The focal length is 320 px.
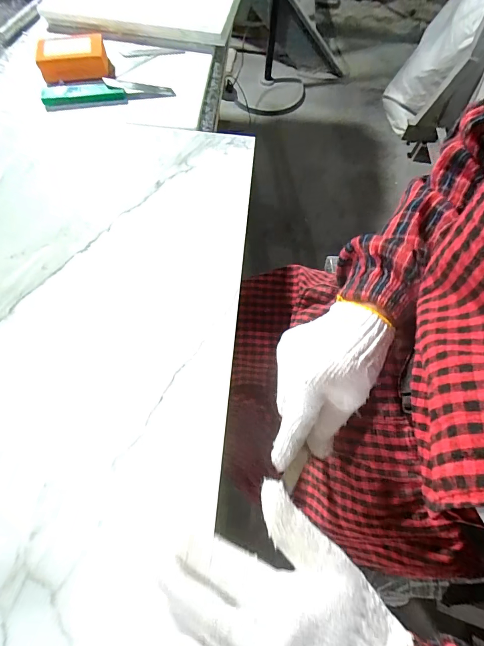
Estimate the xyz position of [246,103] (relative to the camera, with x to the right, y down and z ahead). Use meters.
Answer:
(0.023, -1.199, 1.748)

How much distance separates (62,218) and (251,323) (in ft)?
0.85

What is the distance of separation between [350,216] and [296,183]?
292 millimetres

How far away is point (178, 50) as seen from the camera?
53.7cm

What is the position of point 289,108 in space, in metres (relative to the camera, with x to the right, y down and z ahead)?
(0.256, -1.164, 1.736)

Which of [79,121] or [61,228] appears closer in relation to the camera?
[61,228]

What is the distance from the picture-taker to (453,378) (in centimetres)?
16.7

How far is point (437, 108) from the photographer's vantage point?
1315 mm

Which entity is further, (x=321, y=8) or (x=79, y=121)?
(x=321, y=8)

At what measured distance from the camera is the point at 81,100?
46.4 centimetres

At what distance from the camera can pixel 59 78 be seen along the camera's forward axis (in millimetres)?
487

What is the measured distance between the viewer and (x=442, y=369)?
17.6 cm

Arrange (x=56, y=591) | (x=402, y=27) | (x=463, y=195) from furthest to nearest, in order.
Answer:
(x=402, y=27) → (x=463, y=195) → (x=56, y=591)

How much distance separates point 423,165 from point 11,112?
164.5 centimetres

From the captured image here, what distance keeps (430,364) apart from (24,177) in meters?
0.49

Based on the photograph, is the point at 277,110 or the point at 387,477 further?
the point at 277,110

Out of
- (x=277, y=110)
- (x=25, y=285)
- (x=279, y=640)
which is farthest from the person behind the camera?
(x=277, y=110)

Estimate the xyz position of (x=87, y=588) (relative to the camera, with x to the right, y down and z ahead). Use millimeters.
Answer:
(-114, 195, 235)

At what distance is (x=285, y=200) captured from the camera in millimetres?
1414

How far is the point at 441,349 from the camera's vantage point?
183 mm

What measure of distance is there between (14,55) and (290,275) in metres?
0.59

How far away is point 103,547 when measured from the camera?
0.801 feet

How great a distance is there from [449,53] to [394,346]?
5.481 ft
